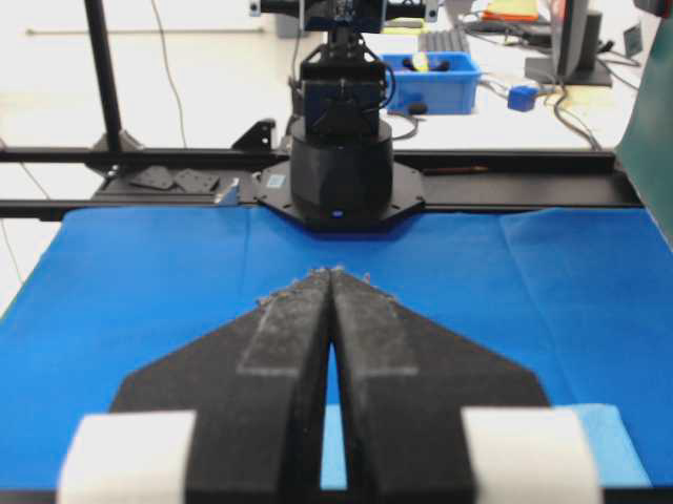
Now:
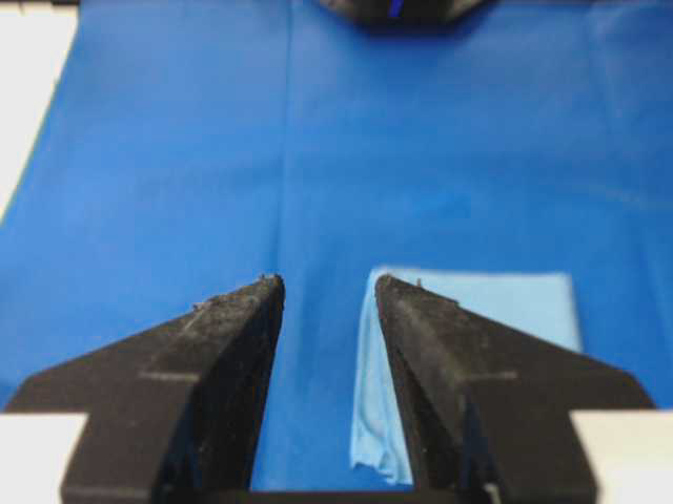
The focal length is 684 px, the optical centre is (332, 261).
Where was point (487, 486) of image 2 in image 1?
on the gripper
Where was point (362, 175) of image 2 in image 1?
hidden
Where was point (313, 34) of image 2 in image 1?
[268, 232]
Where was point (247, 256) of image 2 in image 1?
hidden
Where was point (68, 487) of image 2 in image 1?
on the gripper
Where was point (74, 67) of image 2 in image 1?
[51, 253]
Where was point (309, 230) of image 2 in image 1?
hidden
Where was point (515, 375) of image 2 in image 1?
on the gripper
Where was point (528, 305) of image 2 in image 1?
hidden
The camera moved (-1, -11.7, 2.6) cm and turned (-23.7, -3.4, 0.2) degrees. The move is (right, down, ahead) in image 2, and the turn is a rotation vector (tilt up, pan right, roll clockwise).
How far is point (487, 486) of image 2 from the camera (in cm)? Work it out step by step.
In image 1: it moves with the camera, so can't triangulate
Depth by eye ≈ 8.0 cm
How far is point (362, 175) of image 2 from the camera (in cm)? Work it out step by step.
In image 1: hidden, so can't triangulate
Depth by eye ≈ 56.7 cm
